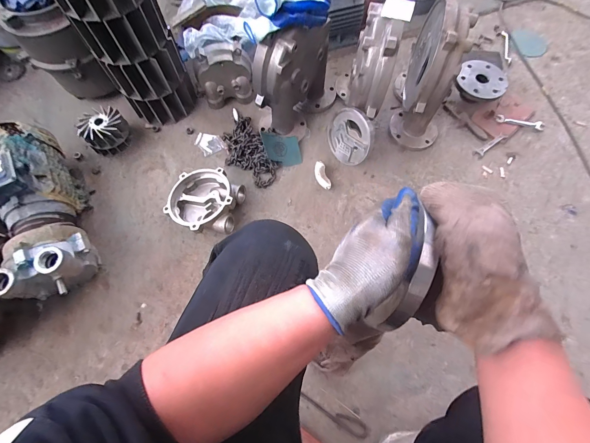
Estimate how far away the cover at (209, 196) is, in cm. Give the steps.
Endpoints: (167, 198), (245, 198)
True span ≈ 24.4 cm
Span in pixels = 245 − 167 = 78 px
Focal length ≈ 290 px
Distance from the camera = focal length × true span ÷ span in pixels = 290 × 24.4 ÷ 78 = 90.7 cm
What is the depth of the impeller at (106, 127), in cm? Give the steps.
Endpoints: (76, 131), (130, 131)
True span ≈ 18.0 cm
Span in pixels = 130 − 76 = 54 px
Distance from the camera = focal length × true span ÷ span in pixels = 290 × 18.0 ÷ 54 = 96.7 cm
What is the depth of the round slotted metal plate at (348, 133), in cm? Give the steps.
Endpoints: (350, 107), (350, 165)
True span ≈ 19.2 cm
Span in pixels = 165 − 107 = 58 px
Distance from the camera = focal length × true span ÷ span in pixels = 290 × 19.2 ÷ 58 = 96.0 cm
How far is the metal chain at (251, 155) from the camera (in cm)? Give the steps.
Endpoints: (234, 121), (272, 184)
True span ≈ 25.4 cm
Span in pixels = √((272 − 234)² + (184 − 121)²) = 74 px
Distance from the camera = focal length × true span ÷ span in pixels = 290 × 25.4 ÷ 74 = 99.5 cm
